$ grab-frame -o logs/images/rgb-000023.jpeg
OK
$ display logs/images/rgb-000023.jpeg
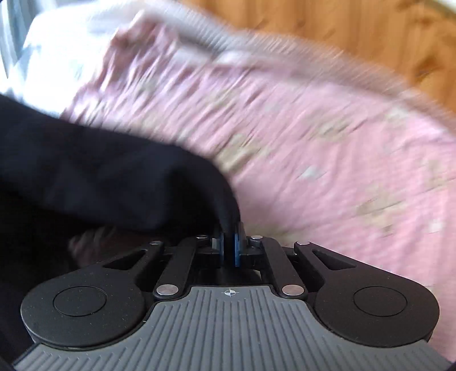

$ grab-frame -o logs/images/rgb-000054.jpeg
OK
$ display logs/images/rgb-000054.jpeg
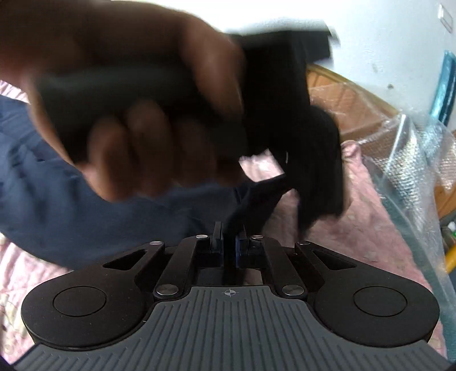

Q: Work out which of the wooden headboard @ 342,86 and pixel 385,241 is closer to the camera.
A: pixel 385,241
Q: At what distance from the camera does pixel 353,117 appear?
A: 19.8 in
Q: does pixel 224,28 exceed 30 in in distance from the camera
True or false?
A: false
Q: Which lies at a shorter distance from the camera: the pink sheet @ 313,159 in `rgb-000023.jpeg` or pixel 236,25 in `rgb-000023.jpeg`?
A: the pink sheet @ 313,159 in `rgb-000023.jpeg`
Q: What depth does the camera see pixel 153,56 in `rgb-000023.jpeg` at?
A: 13.9 in
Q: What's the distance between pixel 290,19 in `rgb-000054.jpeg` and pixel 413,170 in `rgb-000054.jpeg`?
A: 21.4 in
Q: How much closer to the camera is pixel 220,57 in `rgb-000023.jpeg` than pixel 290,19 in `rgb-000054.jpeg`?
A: 2.4 in
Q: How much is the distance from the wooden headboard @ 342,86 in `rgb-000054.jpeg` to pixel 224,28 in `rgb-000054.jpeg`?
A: 13.3 in
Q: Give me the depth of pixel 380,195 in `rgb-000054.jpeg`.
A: 18.5 in
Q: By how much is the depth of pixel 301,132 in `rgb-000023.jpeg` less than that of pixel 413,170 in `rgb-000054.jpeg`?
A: 8.4 in
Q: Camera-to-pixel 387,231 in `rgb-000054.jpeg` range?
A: 14.3 in
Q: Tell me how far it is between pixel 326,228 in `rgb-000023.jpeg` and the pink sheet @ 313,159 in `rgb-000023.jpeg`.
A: 3.2 in
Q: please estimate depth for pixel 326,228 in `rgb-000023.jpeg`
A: 6.7 in
